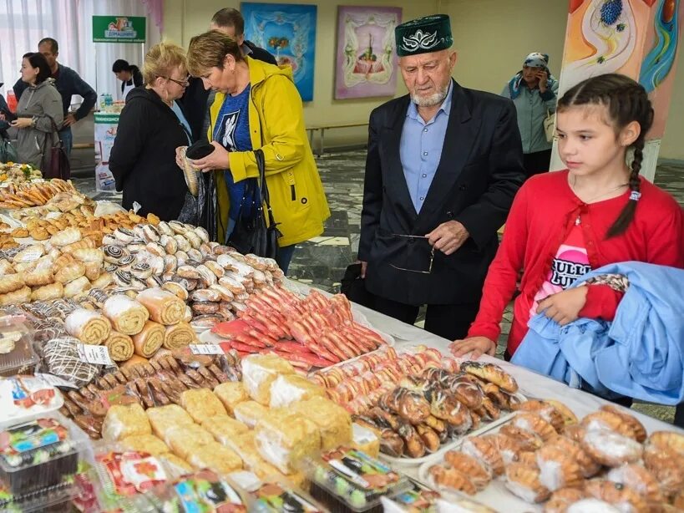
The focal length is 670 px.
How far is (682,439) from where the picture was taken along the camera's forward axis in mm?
1519

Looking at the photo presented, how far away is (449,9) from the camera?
1462cm

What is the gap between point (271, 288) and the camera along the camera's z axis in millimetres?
2621

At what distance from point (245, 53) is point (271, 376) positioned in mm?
2711

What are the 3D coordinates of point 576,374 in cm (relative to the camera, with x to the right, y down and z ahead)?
(74, 37, 209)

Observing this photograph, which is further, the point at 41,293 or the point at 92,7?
the point at 92,7

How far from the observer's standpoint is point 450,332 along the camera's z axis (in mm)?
2988

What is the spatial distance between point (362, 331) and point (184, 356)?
24.1 inches

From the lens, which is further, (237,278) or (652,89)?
(652,89)

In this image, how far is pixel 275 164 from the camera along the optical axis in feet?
11.1

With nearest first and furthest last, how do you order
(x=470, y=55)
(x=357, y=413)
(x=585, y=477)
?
(x=585, y=477)
(x=357, y=413)
(x=470, y=55)

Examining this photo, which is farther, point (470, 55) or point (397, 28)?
point (470, 55)

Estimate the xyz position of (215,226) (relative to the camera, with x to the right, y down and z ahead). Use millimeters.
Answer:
(-665, -156, 3521)

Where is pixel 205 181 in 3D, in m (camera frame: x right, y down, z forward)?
(-0.71, -0.39, 3.48)

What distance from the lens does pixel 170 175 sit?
161 inches

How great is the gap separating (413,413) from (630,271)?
79cm

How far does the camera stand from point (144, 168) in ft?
13.3

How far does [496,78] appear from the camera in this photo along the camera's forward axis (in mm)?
14000

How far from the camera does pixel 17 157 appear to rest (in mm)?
7359

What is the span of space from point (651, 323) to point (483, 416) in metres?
0.57

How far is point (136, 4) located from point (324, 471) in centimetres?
998

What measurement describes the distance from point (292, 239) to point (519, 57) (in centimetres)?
1123

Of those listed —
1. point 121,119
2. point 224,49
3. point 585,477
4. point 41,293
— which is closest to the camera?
point 585,477
